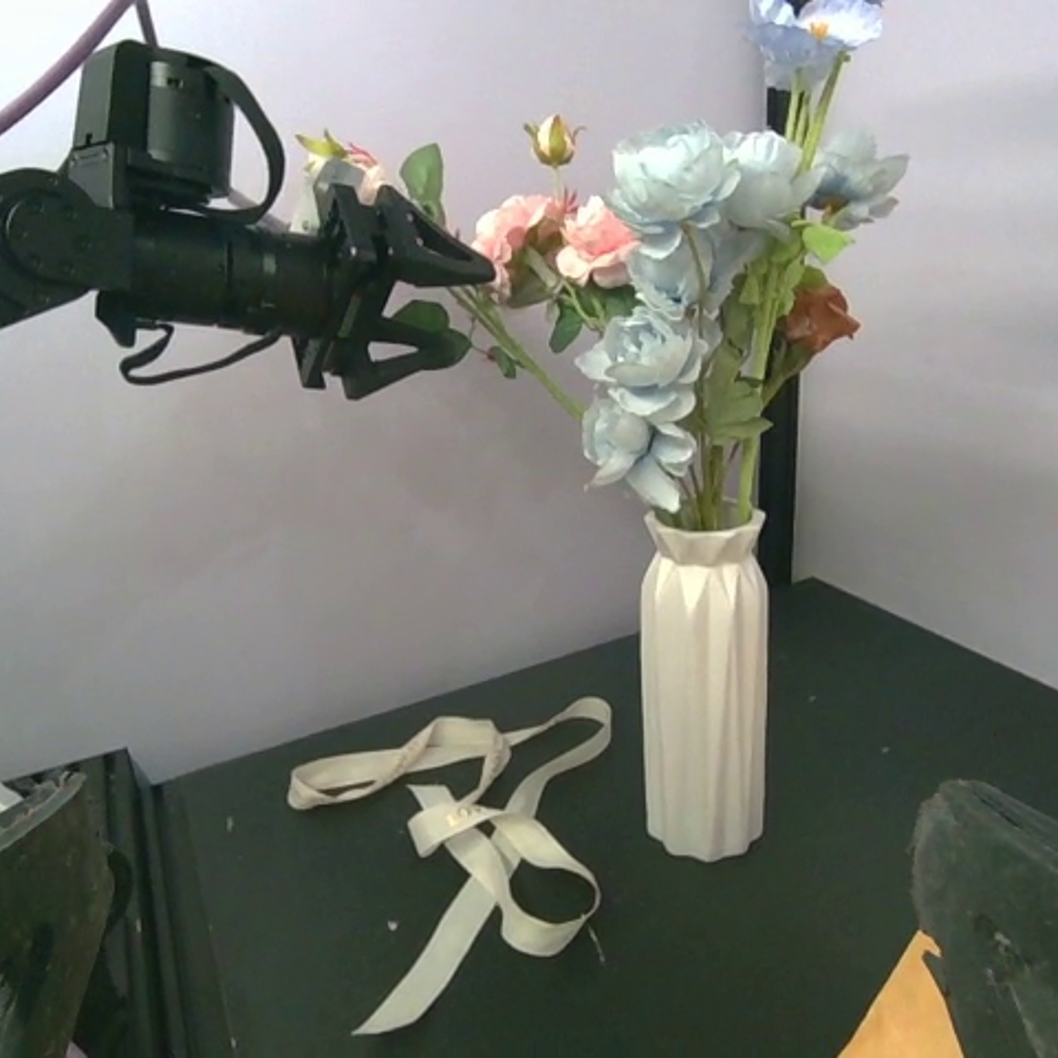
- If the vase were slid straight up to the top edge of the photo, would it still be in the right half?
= yes
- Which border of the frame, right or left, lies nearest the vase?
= right
